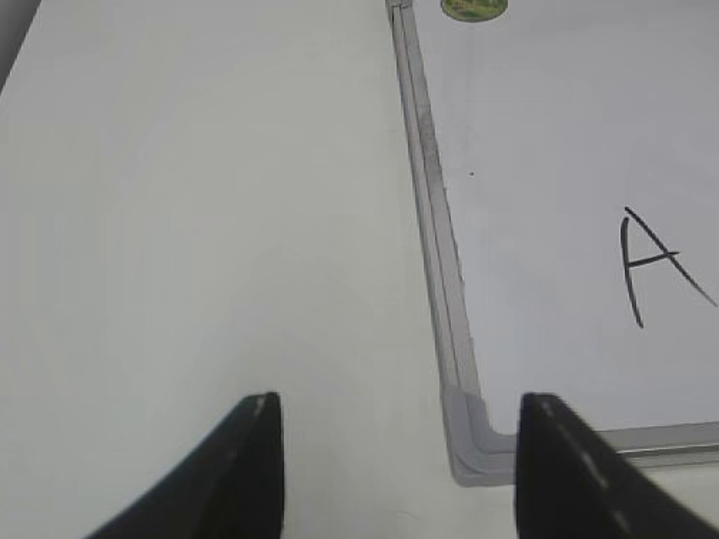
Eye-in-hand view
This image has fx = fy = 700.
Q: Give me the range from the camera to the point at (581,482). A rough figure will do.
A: 0.09 m
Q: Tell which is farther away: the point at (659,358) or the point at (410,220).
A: the point at (410,220)
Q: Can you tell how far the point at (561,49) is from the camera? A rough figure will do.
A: 0.54 m
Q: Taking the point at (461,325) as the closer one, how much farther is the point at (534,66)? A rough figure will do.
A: 0.14 m
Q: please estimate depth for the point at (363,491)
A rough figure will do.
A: 0.34 m
